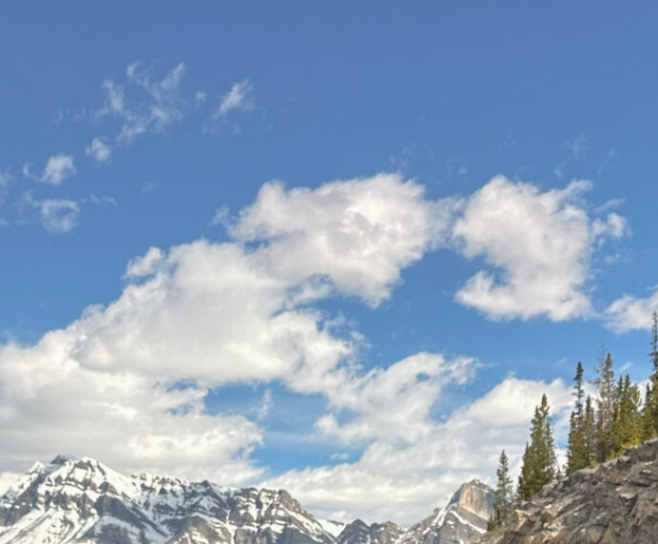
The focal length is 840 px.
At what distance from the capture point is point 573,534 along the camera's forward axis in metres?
30.3

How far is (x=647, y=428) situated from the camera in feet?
214

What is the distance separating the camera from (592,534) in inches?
1126

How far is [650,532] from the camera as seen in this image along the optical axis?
24075 mm

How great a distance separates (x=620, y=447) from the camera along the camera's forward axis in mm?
64372

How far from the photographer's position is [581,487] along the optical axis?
36.3 metres

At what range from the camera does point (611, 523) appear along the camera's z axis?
27287 mm

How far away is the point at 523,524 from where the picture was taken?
37.1m
